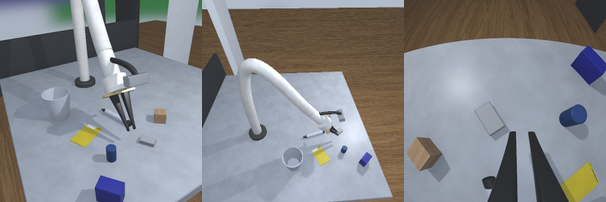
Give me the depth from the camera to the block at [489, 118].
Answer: 14.9 centimeters.
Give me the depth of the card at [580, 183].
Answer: 12.8 centimeters.
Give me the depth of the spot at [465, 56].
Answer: 19.4 centimeters.
